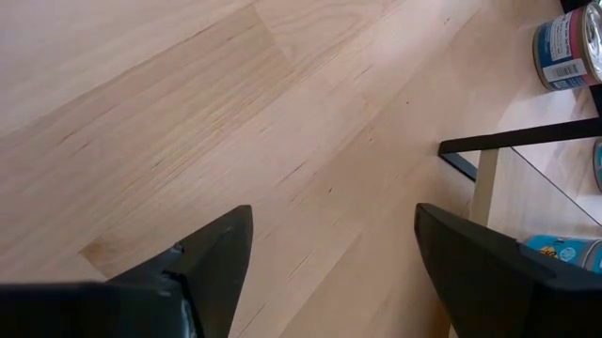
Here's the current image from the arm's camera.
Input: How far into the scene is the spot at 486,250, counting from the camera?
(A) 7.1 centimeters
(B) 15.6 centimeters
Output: A
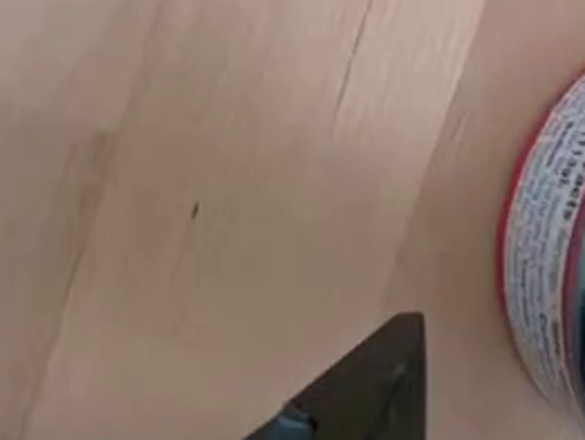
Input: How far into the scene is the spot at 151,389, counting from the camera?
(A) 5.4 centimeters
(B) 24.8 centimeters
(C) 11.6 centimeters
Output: C
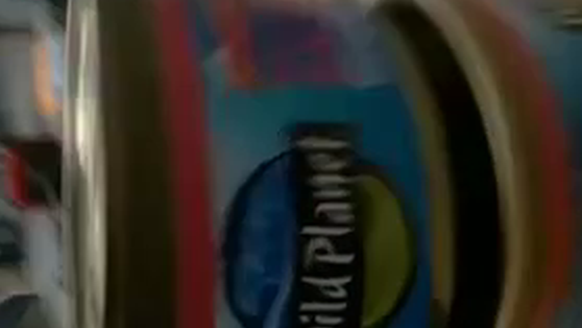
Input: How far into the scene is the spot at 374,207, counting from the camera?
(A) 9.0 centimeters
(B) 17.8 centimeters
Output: A
